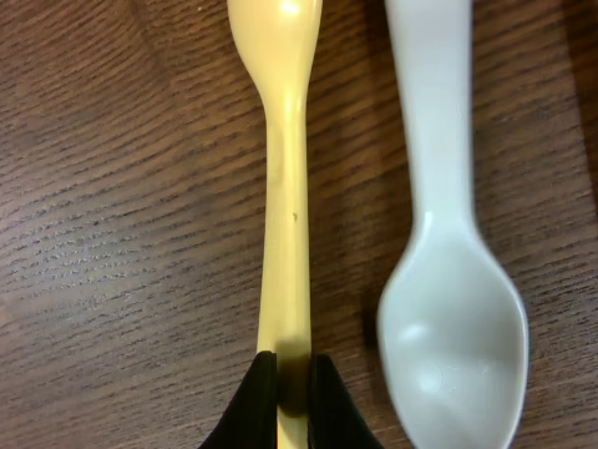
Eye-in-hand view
How far is it from the fingertips to the white spoon near (x=452, y=331)? Tell me briefly.
About 1.6 inches from the white spoon near (x=452, y=331).

In the wrist camera image, what side-to-side and up-down translation aligns the tool tip with the pale yellow spoon near (x=273, y=24)? Answer in a sentence.
Translate 0.2 inches to the left and 2.9 inches up.

Where along the depth axis is the pale yellow spoon near (x=273, y=24), counting from the camera? Tell me briefly.
Around 3.7 inches.

